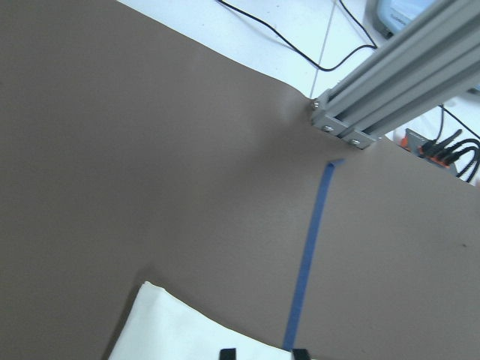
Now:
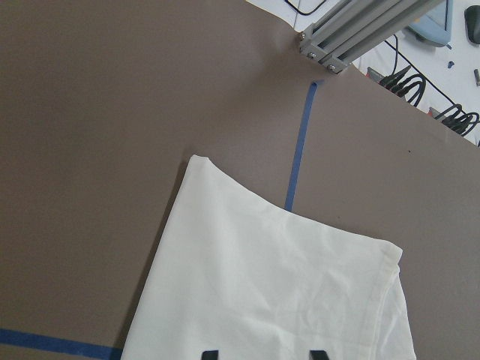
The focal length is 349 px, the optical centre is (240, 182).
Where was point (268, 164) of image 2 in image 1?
[262, 281]
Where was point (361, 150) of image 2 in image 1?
[396, 250]
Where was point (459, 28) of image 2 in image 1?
out of view
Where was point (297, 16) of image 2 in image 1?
[317, 72]
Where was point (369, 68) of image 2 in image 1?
[407, 130]
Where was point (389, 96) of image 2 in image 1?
[434, 172]
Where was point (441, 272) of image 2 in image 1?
out of view
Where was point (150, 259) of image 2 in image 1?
out of view
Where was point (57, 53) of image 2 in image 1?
out of view
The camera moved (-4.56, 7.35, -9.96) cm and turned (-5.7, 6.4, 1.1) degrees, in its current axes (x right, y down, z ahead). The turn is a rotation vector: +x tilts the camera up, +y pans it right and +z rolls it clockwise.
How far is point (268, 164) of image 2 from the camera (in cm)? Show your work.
Match in image 1: (262, 281)
Lens distortion: small
Corrected for the turn = (262, 281) rotated by (5.7, -6.4, -1.1) degrees = (224, 244)
Shift in y = 244 - 164 = 80 px
Pixels from centre = 244 - 182 = 62 px
Depth = (focal length × move down - pixels from centre × move ahead) / shift = (349 × 7.35 - 62 × (-9.96)) / 80 = (2565.15 - (-617.52)) / 80 = 3182.67 / 80 = 39.8 cm
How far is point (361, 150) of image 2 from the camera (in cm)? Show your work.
Match in image 1: (396, 250)
Lens distortion: small
Corrected for the turn = (396, 250) rotated by (5.7, -6.4, -1.1) degrees = (350, 210)
Shift in y = 210 - 150 = 60 px
Pixels from centre = 210 - 182 = 28 px
Depth = (focal length × move down - pixels from centre × move ahead) / shift = (349 × 7.35 - 28 × (-9.96)) / 60 = (2565.15 - (-278.88)) / 60 = 2844.03 / 60 = 47.4 cm
